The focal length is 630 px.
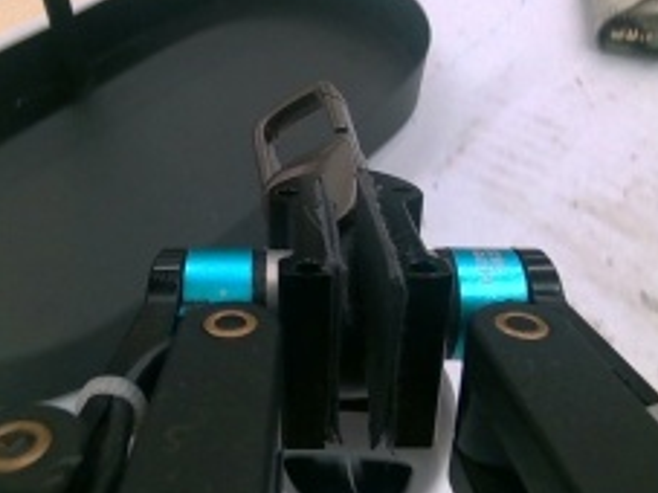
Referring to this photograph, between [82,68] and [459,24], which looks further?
[459,24]

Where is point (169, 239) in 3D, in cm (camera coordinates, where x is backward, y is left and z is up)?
(-24.4, 6.3, 0.3)

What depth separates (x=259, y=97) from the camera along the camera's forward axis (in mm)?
305

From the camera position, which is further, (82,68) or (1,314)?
(82,68)

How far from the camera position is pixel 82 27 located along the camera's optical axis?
29.5 centimetres

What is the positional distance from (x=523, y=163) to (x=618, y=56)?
0.408 ft

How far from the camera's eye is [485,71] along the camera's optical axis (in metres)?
0.349

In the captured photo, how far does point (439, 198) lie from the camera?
10.90 inches

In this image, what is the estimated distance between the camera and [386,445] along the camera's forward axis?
0.092m

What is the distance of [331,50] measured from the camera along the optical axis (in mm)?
332

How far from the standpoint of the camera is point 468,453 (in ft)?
0.272

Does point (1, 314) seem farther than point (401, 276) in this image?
Yes

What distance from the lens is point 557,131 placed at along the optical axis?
317 mm

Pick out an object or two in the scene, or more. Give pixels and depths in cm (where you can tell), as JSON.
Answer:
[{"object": "black oval tray", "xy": [105, 178], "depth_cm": 26.4}, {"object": "dark metal snap clip", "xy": [314, 146]}]

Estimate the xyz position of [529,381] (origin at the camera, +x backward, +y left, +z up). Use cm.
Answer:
(-6.7, -2.0, -1.4)

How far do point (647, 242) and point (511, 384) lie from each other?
23.2cm

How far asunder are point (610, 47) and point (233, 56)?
0.219 meters
